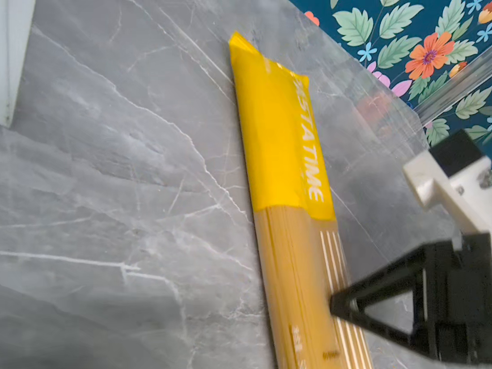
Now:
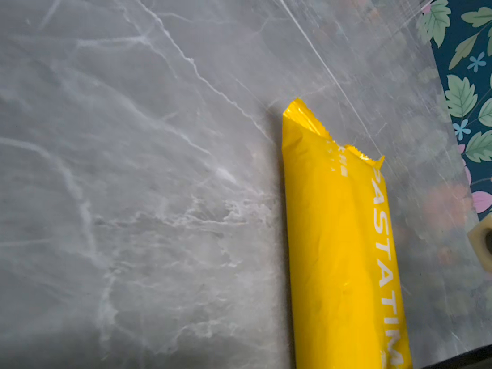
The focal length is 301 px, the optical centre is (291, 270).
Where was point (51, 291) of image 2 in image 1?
[164, 359]
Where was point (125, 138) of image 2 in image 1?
[205, 266]
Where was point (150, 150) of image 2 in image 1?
[218, 272]
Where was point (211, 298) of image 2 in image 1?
[249, 366]
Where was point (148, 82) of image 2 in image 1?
[219, 231]
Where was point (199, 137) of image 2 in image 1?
[247, 259]
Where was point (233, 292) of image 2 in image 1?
[263, 363]
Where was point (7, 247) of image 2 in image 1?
[146, 334]
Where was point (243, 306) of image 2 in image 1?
out of view
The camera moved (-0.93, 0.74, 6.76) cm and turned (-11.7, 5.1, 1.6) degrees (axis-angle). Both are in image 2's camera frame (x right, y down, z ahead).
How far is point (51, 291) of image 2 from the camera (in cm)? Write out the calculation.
Same point in image 1: (164, 359)
Lens distortion: small, but non-square pixels can throw off triangulation
Estimated depth ≈ 8.6 cm
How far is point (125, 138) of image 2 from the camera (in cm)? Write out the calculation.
Same point in image 1: (205, 266)
Lens distortion: small, but non-square pixels can throw off triangulation
Estimated depth ≈ 11.0 cm
